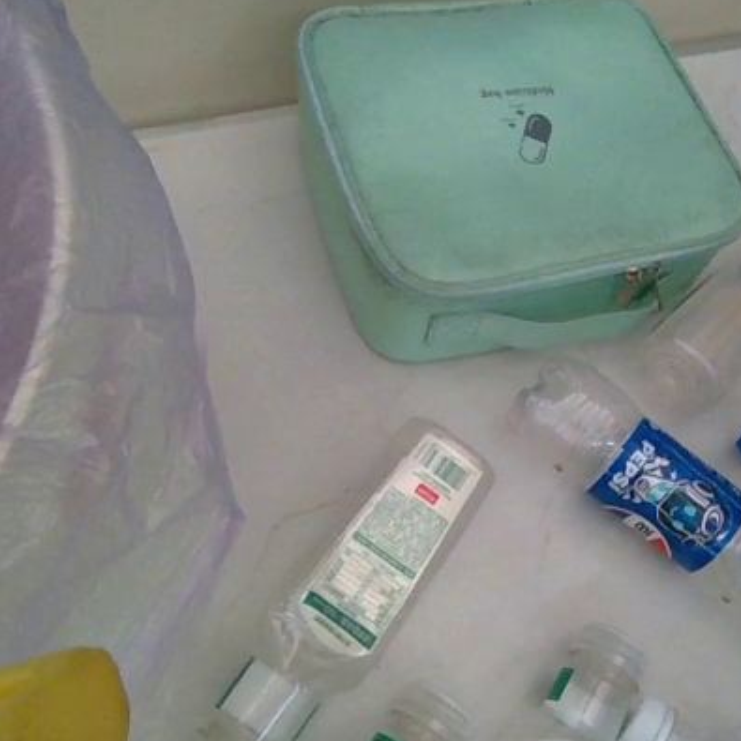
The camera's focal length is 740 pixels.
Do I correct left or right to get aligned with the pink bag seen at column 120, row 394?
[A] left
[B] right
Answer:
[A]
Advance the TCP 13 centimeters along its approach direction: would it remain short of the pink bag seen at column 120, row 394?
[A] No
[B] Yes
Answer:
[A]
